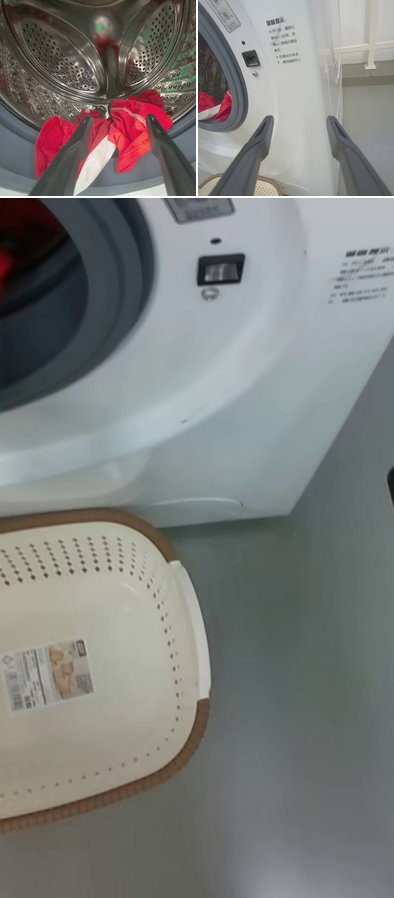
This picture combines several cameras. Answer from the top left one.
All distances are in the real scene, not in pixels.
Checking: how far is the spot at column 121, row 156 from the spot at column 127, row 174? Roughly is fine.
Approx. 3 centimetres.
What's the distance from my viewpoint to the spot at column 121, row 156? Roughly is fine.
Approx. 18 centimetres.
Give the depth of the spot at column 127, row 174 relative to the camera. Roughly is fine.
Approx. 19 centimetres.
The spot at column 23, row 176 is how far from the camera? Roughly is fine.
Approx. 15 centimetres.
